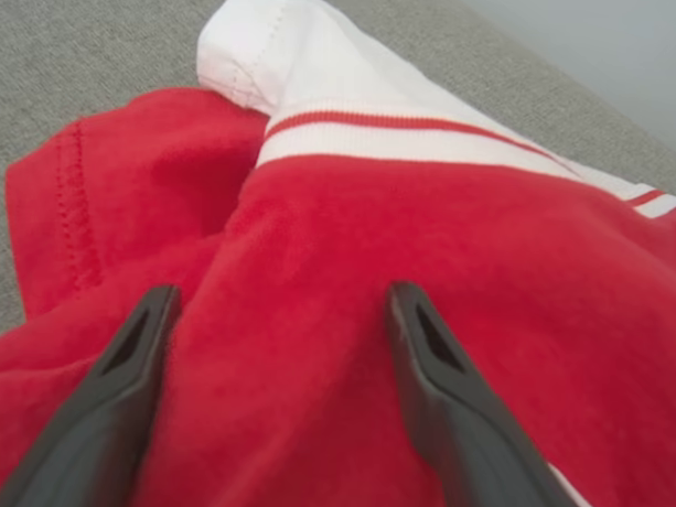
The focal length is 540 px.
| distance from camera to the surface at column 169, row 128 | 5.1 inches |
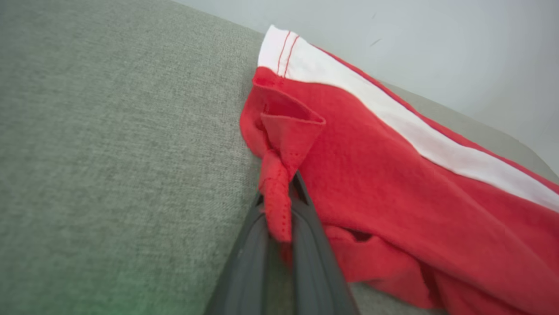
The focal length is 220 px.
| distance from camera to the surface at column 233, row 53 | 5.4 inches |
